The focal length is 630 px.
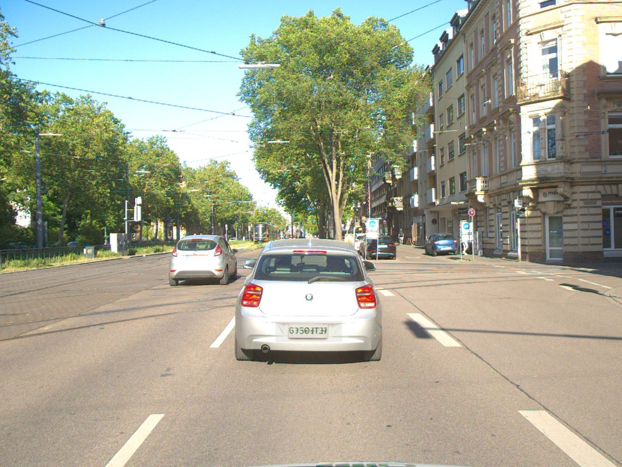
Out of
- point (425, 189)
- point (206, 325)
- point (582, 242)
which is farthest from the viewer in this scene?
point (425, 189)

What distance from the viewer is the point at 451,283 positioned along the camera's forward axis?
701 inches

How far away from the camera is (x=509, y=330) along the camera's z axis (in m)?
9.90

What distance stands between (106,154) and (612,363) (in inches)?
2540

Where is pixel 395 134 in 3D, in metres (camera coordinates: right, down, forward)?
(6.92, -7.72, 51.42)

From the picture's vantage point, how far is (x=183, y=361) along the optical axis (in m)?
7.56

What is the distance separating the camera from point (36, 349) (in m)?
8.50

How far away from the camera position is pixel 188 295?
15.5 meters

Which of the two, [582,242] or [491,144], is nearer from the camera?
[582,242]

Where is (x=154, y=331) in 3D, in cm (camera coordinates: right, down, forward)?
(-241, 144, 981)

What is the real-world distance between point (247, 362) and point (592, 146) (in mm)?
28018

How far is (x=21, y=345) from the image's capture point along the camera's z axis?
8.82 m

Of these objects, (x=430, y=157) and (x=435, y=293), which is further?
(x=430, y=157)

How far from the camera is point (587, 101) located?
30.3m

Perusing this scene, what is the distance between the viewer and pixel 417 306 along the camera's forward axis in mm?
12938

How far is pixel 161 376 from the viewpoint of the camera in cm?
684

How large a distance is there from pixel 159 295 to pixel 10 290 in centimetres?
573

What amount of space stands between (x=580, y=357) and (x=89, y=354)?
6.17m

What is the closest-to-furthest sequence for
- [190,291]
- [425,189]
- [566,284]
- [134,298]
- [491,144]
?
[134,298], [190,291], [566,284], [491,144], [425,189]

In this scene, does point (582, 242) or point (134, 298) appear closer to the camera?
point (134, 298)

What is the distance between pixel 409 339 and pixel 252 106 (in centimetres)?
4111

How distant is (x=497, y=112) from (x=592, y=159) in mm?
8553

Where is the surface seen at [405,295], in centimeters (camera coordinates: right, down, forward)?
(221, 138, 1467)
